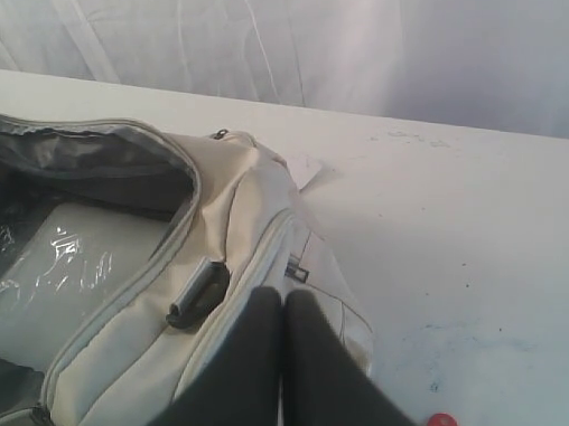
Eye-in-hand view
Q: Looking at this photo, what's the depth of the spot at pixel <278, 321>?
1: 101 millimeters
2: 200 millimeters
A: 1: 101 millimeters
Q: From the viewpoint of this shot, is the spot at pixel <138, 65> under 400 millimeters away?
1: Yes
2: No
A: 2: No
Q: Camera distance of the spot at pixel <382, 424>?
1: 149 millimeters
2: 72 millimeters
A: 2: 72 millimeters
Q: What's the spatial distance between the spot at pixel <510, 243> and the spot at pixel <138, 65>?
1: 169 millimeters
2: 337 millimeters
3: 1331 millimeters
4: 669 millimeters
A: 4: 669 millimeters
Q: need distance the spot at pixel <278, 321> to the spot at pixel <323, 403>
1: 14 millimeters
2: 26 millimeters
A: 2: 26 millimeters
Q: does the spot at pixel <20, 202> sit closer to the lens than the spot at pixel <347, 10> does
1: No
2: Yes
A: 2: Yes
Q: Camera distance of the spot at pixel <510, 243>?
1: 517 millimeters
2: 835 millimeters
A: 1: 517 millimeters
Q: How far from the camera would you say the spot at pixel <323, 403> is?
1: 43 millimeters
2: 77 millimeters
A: 2: 77 millimeters
